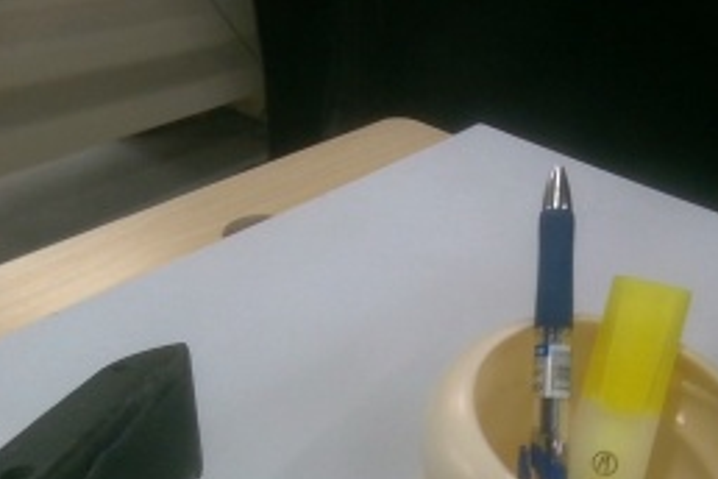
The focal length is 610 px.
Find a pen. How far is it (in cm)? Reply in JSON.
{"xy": [541, 458], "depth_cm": 18.4}
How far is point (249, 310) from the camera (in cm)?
34.7
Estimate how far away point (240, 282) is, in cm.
36.5
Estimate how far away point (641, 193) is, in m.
0.48
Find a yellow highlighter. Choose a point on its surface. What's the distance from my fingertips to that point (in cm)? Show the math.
Where the fingertips would meet: at (455, 371), depth ≈ 11.4 cm
Yellow highlighter: at (638, 338), depth ≈ 18.1 cm
Ahead = object depth - fingertip depth = 18.1 - 11.4 = 6.7 cm
Right of the fingertips ≈ 6.1 cm
Down from the fingertips ≈ -0.6 cm
Distance = √(ahead² + right² + down²) = √(6.7² + 6.1² + (-0.6)²) = 9.1 cm
